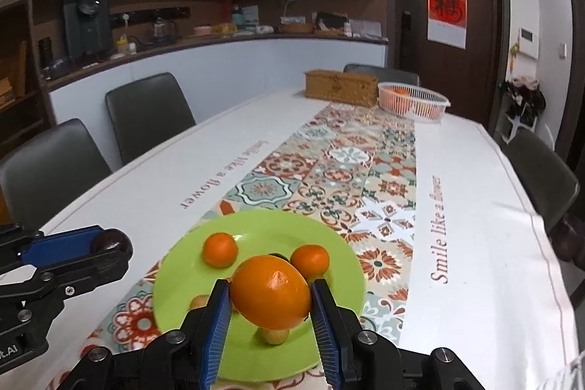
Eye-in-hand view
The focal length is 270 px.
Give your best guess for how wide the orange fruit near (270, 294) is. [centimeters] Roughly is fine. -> I'd put it at 4 cm.
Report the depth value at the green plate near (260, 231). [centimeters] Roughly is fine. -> It's 33 cm away.
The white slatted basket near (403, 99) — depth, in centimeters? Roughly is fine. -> Roughly 70 cm.
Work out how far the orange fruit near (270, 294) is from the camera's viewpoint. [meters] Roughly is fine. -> It's 0.11 m away.
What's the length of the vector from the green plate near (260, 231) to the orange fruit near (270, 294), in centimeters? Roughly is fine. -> My estimate is 22 cm.
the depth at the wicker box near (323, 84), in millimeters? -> The wicker box near (323, 84) sits about 853 mm away.
